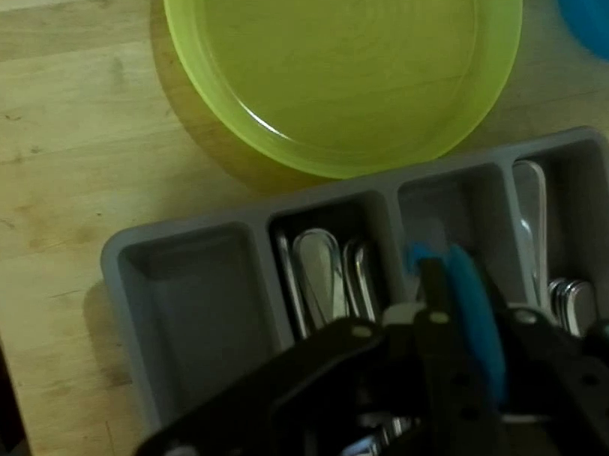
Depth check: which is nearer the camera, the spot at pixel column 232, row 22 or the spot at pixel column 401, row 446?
The spot at pixel column 401, row 446
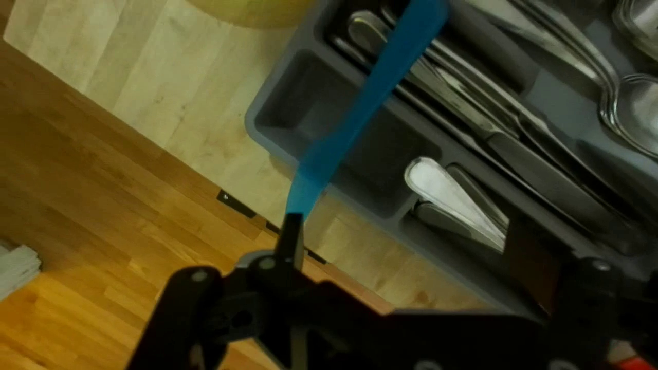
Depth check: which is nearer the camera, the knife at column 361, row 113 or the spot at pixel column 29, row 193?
The knife at column 361, row 113
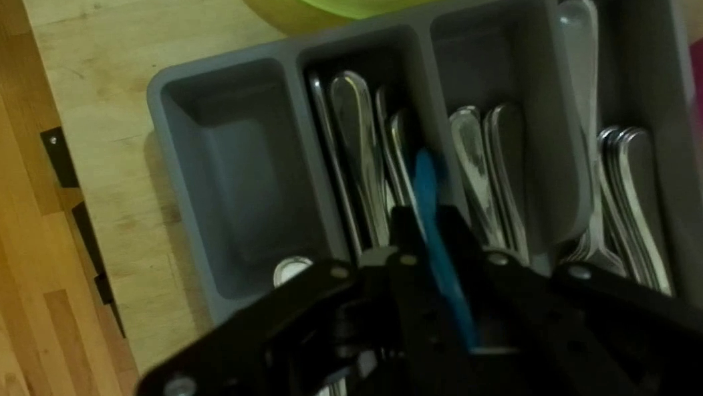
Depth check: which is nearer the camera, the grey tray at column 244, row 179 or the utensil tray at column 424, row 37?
The utensil tray
